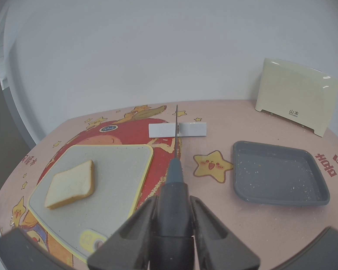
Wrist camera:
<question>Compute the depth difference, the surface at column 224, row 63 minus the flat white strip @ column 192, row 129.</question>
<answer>Approximately 9.1 cm.</answer>
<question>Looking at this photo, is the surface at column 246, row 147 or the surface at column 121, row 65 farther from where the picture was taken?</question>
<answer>I'd go with the surface at column 121, row 65.</answer>
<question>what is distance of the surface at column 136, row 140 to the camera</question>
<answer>Looks like 23.1 cm.</answer>
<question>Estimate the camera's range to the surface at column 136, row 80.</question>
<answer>Roughly 36.6 cm from the viewpoint.</answer>
